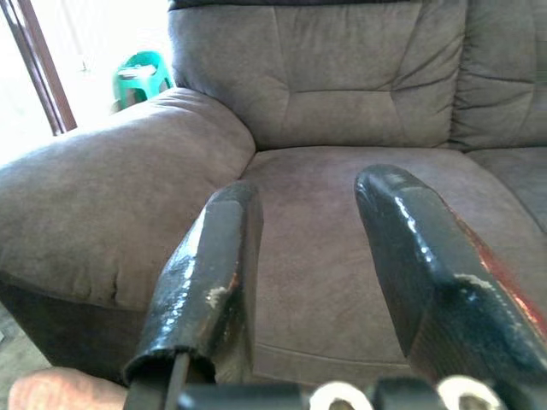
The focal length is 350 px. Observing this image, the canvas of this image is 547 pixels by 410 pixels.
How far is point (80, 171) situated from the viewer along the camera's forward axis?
1.376 ft

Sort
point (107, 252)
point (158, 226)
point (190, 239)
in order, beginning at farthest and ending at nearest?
point (158, 226), point (107, 252), point (190, 239)

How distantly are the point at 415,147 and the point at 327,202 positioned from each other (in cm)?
35.9

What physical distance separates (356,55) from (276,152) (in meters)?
0.273

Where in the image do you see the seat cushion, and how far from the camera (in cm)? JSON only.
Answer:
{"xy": [325, 223], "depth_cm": 49.1}

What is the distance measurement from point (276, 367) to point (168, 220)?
8.71 inches

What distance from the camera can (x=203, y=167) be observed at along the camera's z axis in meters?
0.565

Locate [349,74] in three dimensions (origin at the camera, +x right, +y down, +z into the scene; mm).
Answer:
(174, -272, 756)

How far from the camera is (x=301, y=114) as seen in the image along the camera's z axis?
0.781 m

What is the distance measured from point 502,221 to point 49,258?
573 mm

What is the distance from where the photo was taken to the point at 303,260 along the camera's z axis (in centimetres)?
44.3

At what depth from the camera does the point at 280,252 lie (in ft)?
1.502

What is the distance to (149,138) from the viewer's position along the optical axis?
53.7 centimetres

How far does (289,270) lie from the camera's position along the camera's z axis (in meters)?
0.437

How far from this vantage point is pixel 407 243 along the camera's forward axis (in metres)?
0.067

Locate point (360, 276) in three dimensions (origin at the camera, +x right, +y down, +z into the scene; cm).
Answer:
(10.9, 9.5, 41.8)

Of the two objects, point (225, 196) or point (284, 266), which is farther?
point (284, 266)

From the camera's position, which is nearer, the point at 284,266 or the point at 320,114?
the point at 284,266
